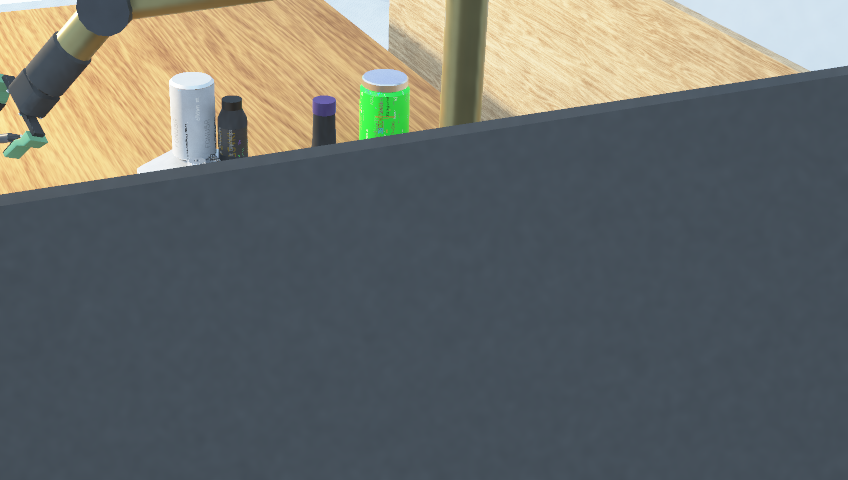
the depth at the bottle near (232,129)? (Unit: meters) No need to be exact.
2.1
Please report the distance between the lens and the jar near (384,103). (Unit: meters) No need to be exact.
2.3
What's the camera depth reading for the point at (158,12)? (Unit: meters) No need to be exact.
1.5
The can near (192,115) — depth? (Unit: meters) No need to be exact.
2.1
Judging from the image, how far is the can near (192,115) from the jar near (384,103)? (Unit: meters) No need to be exact.
0.4
Estimate the real-world distance between the point at (73,96) and the bottle near (232,129). (Unit: meters) No need to be exact.
0.6
the depth at the point at (73,96)? (Unit: meters) No need to be exact.
2.6
